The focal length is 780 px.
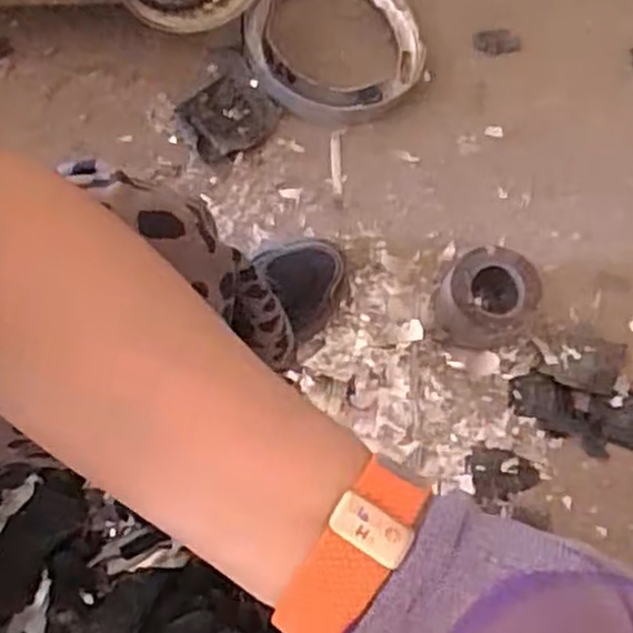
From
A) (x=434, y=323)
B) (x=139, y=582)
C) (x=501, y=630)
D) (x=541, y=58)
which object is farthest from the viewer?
(x=541, y=58)

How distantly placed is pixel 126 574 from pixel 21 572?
9.3cm

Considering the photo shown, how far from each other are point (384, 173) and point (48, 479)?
18.29 inches

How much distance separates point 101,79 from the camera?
86.4 cm

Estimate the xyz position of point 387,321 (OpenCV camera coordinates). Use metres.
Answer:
(0.072, 0.005, 0.813)

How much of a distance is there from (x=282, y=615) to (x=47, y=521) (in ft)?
1.713

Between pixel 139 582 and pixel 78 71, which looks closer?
pixel 139 582

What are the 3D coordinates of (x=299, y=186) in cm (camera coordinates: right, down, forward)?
(-1.9, -14.3, 85.2)

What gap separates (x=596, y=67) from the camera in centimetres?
91.1

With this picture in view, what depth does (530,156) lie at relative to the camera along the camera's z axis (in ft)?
2.899

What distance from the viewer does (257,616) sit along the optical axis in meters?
0.675

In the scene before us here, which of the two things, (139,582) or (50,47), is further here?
(50,47)

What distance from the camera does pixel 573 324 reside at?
82.9 centimetres

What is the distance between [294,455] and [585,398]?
622 millimetres

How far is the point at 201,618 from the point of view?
26.54 inches

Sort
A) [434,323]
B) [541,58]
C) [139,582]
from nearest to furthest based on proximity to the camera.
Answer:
1. [139,582]
2. [434,323]
3. [541,58]

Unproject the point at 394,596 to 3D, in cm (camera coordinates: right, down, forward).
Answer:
(2.3, 8.2, 23.5)

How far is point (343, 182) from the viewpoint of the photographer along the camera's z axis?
2.753ft

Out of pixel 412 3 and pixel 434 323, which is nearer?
pixel 434 323

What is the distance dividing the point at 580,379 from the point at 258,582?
2.048ft

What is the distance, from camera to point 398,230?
0.840m

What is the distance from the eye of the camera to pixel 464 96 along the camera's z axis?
34.83 inches

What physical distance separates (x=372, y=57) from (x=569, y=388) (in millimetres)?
424
